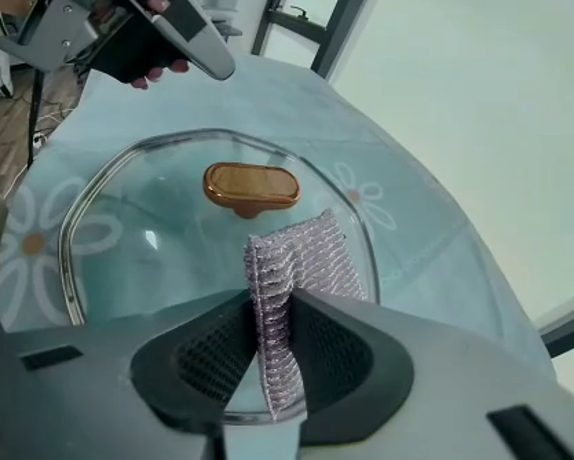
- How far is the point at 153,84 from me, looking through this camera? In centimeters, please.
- about 28.0cm
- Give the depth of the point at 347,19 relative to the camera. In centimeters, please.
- about 74.4cm
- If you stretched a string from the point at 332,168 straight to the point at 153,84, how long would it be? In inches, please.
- about 14.5in
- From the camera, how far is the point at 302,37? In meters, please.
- about 1.052m
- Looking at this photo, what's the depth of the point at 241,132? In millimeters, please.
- about 290mm
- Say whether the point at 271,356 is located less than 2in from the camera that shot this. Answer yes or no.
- no
